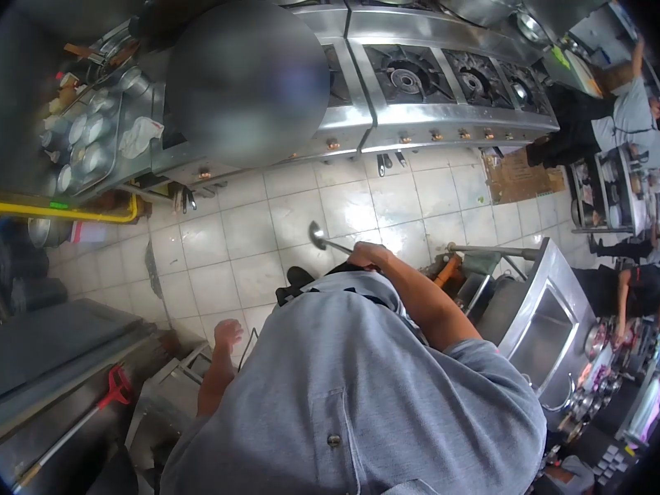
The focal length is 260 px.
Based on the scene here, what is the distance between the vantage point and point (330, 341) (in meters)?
0.328

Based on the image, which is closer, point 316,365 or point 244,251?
point 316,365

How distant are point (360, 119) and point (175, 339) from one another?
1.585 m

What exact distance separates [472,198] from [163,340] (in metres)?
2.217

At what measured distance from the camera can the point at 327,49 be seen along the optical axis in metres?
0.712

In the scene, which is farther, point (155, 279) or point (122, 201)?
point (155, 279)

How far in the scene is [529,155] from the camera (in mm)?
1603

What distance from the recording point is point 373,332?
329 millimetres

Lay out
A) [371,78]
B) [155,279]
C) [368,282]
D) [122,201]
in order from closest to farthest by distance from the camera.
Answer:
[368,282] → [371,78] → [122,201] → [155,279]

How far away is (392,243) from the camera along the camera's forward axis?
4.982 ft

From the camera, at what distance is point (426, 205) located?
1520 mm

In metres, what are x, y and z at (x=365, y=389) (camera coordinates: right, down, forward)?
(0.037, 0.141, 0.223)

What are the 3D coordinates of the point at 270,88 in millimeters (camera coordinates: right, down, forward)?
(-194, -542, 723)

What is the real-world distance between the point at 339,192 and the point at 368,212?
0.207m

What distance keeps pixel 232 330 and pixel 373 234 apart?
105.1cm

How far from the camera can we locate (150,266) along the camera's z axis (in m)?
1.392

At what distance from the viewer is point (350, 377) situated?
24.9 centimetres

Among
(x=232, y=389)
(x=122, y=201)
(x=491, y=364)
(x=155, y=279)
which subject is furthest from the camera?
(x=155, y=279)

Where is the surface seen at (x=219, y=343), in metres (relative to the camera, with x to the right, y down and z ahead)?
(-0.293, 0.259, 0.602)

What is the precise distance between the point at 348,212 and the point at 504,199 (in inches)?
48.21

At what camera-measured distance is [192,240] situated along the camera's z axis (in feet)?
4.674

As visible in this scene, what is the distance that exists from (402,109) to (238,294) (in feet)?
4.246
